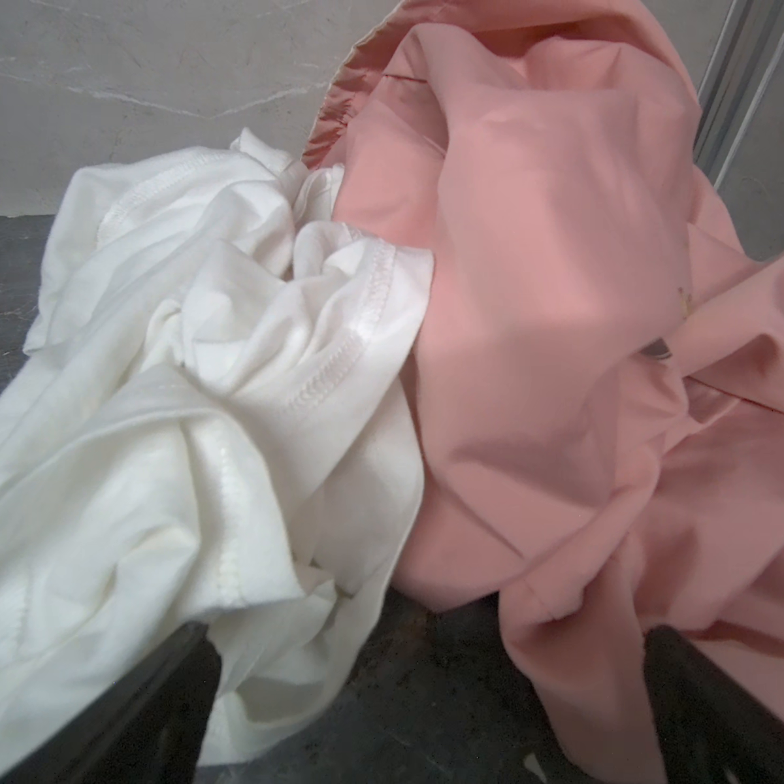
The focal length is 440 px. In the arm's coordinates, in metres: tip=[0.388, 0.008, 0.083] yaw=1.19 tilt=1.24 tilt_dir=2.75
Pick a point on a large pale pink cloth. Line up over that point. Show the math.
Large pale pink cloth: pixel (720, 491)
Going straight down, the gripper lands at: (423, 719)
Error right in the image ≈ 0.103 m
Error up in the image ≈ 0.052 m
Image right, in the arm's axes = (cos(yaw), sin(yaw)) = (cos(1.19), sin(1.19)) = (0.372, 0.928)
Image up, in the arm's axes = (-sin(yaw), cos(yaw)) = (-0.928, 0.372)
Move = error right · image right + error up · image up = 0.103 · (0.372, 0.928) + 0.052 · (-0.928, 0.372) = (-0.010, 0.115) m
Target = tip + move = (0.388, 0.008) + (-0.010, 0.115) = (0.378, 0.123) m
Distance to move = √((-0.010)² + 0.115²) = 0.115 m
Lined up before the move (within 0.02 m)? 0.115 ≥ 0.02, so no
